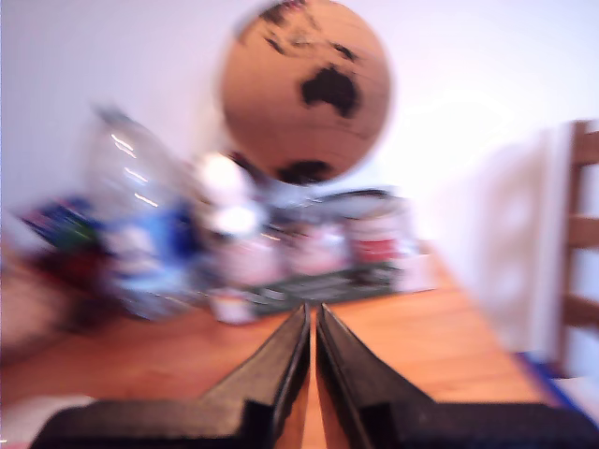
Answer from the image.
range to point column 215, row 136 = 73.2 cm.
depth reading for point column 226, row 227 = 61.6 cm.
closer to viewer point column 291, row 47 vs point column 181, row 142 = Point column 291, row 47.
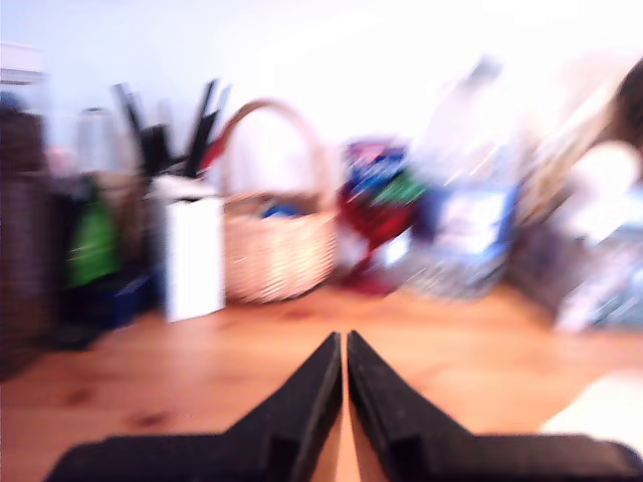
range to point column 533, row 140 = 69.4 cm.
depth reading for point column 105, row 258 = 51.3 cm.
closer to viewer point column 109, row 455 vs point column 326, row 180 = Point column 109, row 455.
